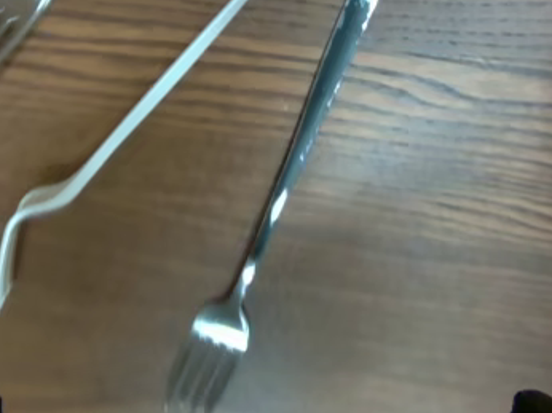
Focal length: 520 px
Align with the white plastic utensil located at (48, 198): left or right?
Left
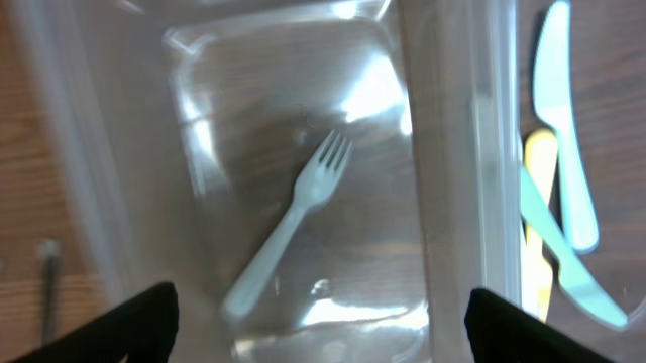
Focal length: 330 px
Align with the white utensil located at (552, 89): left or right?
Right
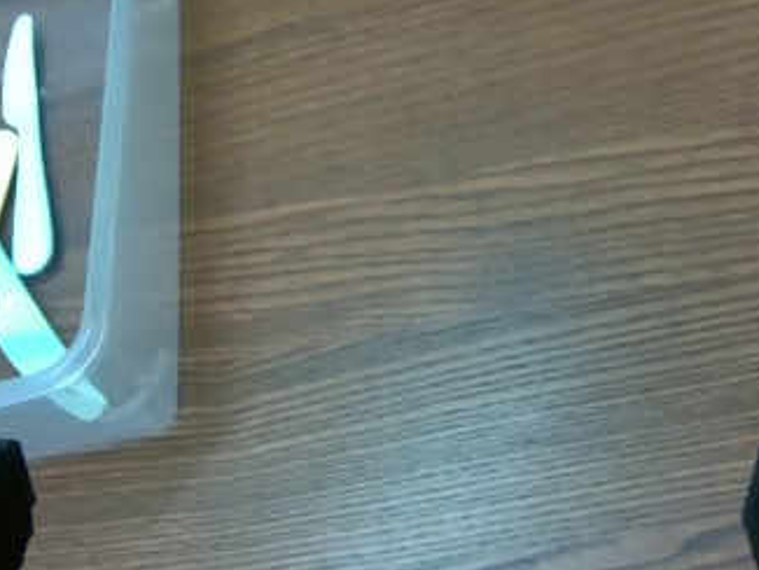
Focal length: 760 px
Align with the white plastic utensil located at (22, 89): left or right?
Left
